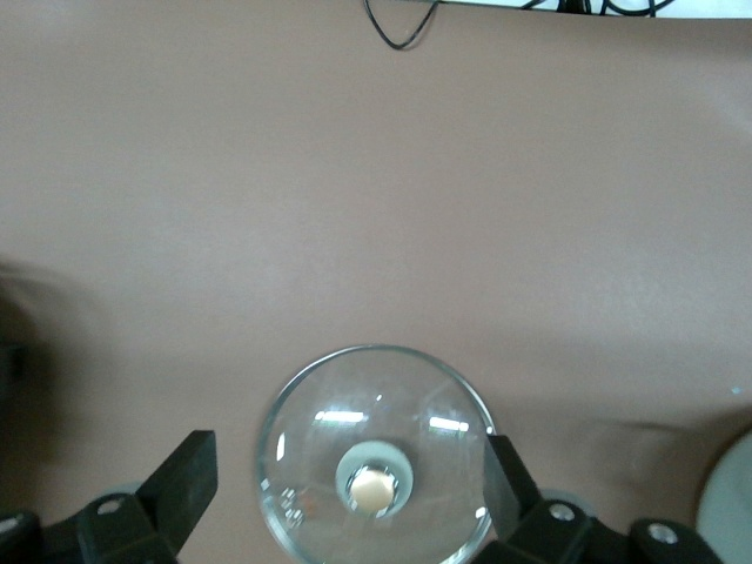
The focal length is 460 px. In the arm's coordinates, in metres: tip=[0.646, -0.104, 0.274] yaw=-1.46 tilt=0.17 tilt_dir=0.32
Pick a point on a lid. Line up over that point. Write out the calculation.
Lid: at (323, 411)
Spot straight below the gripper: (381, 373)
Error right in the image ≈ -0.057 m
Error up in the image ≈ -0.037 m
Image right, in the arm's axes = (cos(yaw), sin(yaw)) = (cos(-1.46), sin(-1.46)) = (0.111, -0.994)
Image up, in the arm's axes = (-sin(yaw), cos(yaw)) = (0.994, 0.111)
Move = error right × image right + error up × image up = -0.057 × (0.111, -0.994) + (-0.037) × (0.994, 0.111) = (-0.043, 0.053) m
Goal = tip + move = (0.646, -0.104) + (-0.043, 0.053) = (0.603, -0.051) m
Distance to move = √((-0.043)² + 0.053²) = 0.068 m
Lined up before moving (within 0.02 m)? 0.068 ≥ 0.02, so no
